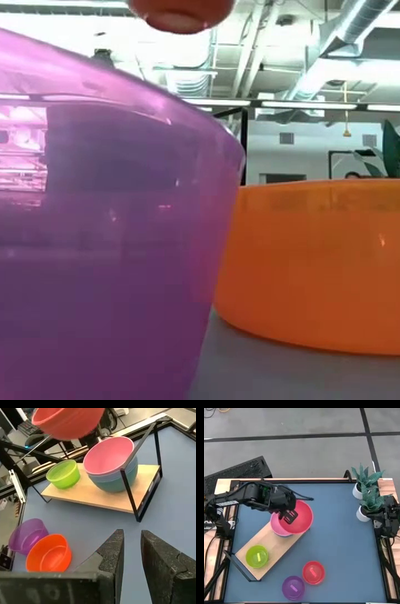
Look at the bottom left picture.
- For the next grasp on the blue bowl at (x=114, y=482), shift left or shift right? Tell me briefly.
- Confirmed: left.
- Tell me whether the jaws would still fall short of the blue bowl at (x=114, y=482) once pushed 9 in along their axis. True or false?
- true
